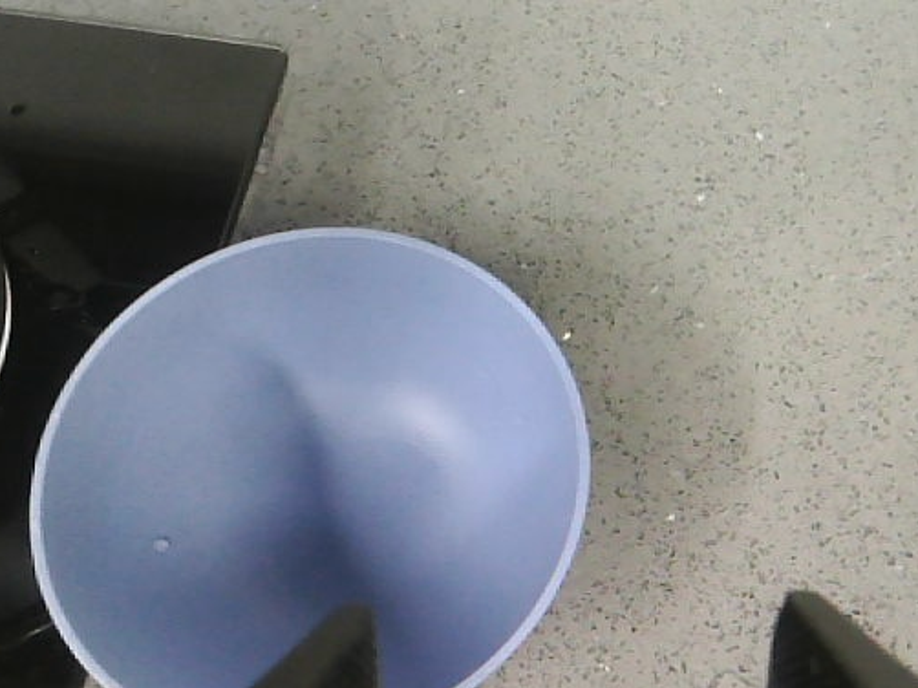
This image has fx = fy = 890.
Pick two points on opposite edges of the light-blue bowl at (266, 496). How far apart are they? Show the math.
Actual span ≈ 14.8 cm
Edges: (33, 480), (589, 484)
Span in the image = sqrt((589 - 33)^2 + (484 - 480)^2) = 556 px
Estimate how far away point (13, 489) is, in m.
0.313
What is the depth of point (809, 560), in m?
0.313
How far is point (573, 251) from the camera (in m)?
0.357
